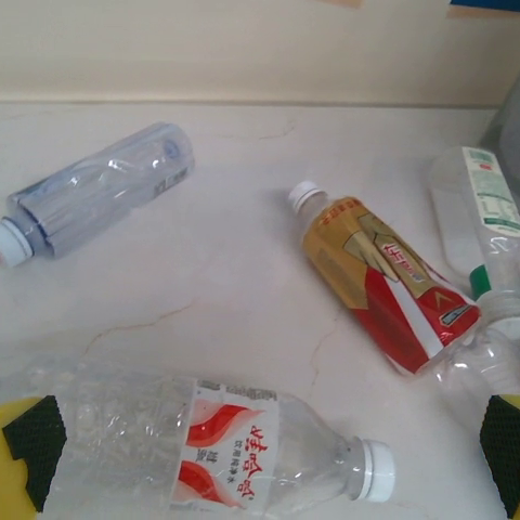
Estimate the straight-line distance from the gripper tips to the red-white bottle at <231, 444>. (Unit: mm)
My estimate: 128 mm.
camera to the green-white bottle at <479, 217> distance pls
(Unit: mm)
375 mm from the camera.
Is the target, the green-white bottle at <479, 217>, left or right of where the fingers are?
It's right for the green-white bottle at <479, 217>.
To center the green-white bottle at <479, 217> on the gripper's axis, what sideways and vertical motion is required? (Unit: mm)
Move 188 mm right and 57 mm down.
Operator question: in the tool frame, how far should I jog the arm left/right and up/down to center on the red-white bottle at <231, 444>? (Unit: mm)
Go 18 mm left and 100 mm down.
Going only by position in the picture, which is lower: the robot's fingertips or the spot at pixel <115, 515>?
The spot at pixel <115, 515> is lower in the picture.
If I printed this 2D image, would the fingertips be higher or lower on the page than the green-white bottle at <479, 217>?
The fingertips are lower in the 2D image.
